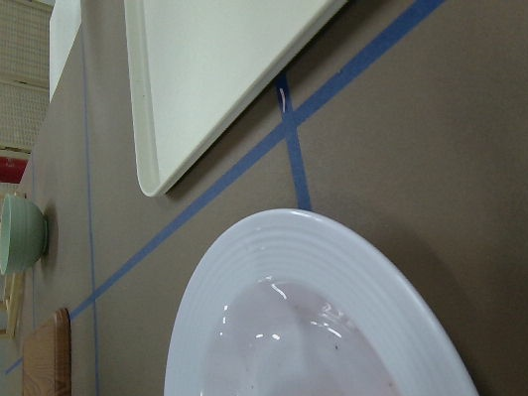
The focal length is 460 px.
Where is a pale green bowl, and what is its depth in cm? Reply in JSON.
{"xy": [23, 225], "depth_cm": 73.0}
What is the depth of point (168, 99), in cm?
38.2
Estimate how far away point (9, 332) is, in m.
1.042
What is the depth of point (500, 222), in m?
0.156
